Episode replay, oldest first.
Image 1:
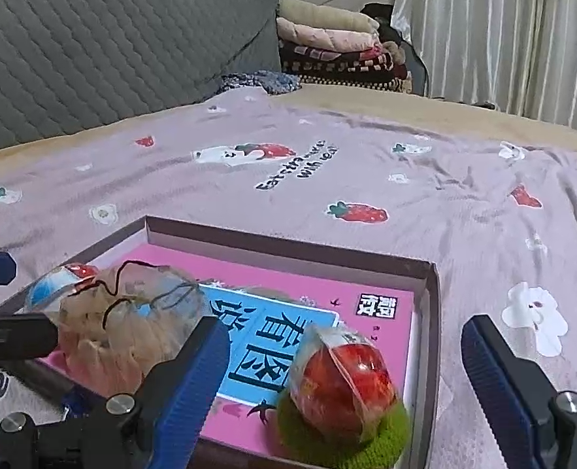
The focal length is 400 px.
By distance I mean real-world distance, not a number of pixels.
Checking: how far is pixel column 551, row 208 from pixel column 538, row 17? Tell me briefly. Close to 237.9 cm.
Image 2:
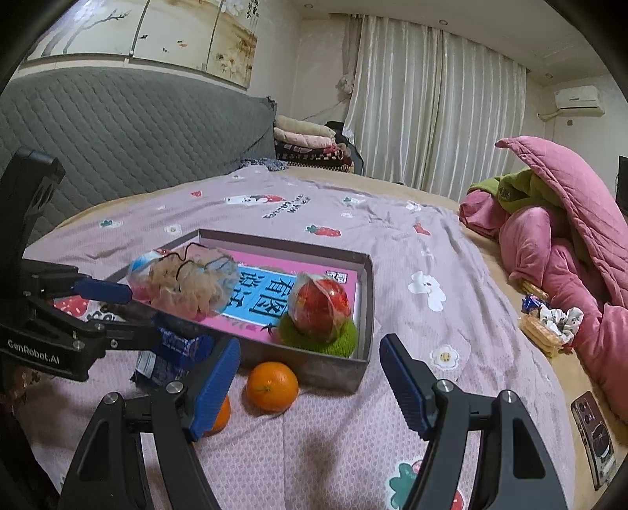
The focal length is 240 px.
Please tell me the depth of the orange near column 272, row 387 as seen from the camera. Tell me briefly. 15.4 cm from the camera.
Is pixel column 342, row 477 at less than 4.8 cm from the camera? No.
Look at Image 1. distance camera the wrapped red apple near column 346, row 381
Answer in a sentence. The depth is 16.2 cm.
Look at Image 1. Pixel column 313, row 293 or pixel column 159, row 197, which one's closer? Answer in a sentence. Pixel column 313, row 293 is closer to the camera.
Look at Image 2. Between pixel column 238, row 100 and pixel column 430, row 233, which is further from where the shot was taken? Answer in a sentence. It would be pixel column 238, row 100.
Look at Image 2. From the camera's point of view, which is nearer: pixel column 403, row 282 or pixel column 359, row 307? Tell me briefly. Pixel column 359, row 307.
